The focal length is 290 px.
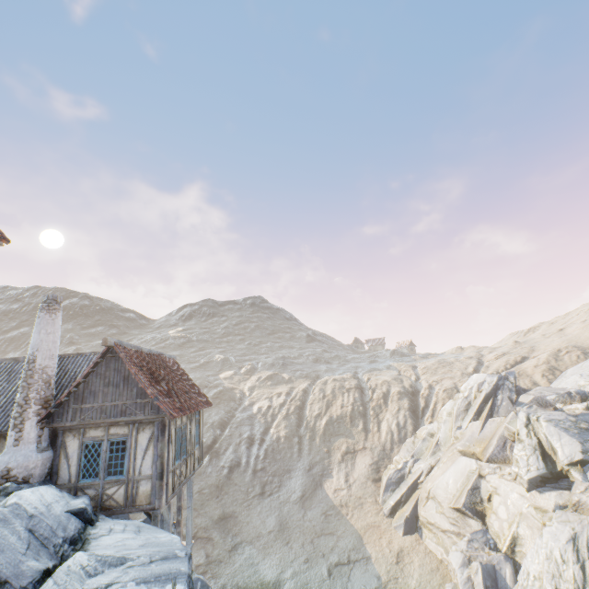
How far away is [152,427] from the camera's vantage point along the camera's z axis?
1116 cm

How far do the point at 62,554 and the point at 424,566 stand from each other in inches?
891

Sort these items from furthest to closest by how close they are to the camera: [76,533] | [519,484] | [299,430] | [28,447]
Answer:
[299,430]
[519,484]
[28,447]
[76,533]

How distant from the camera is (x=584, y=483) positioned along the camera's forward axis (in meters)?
16.7

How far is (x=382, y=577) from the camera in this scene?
773 inches

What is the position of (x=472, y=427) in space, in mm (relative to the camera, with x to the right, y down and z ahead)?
(15968, 11924, 26406)

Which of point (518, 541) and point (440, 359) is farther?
point (440, 359)

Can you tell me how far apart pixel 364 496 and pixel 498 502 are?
11.8 metres

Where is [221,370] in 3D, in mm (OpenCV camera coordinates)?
(-16630, 17257, 66938)

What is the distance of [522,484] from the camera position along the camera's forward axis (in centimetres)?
1936

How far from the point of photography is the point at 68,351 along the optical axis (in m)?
77.9

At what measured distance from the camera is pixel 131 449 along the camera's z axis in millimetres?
10883

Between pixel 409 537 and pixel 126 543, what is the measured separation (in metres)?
23.1

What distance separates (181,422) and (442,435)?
89.8 feet

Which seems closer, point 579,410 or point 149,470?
point 149,470

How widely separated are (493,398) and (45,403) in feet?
105

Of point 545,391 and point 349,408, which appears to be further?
point 349,408

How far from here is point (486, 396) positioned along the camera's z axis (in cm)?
2738

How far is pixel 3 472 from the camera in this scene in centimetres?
962

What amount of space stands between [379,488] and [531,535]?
13427 millimetres

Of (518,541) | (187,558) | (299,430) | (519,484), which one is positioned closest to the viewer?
(187,558)

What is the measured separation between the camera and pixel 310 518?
2630cm

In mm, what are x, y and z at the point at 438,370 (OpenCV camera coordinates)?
(24774, 13060, 50656)
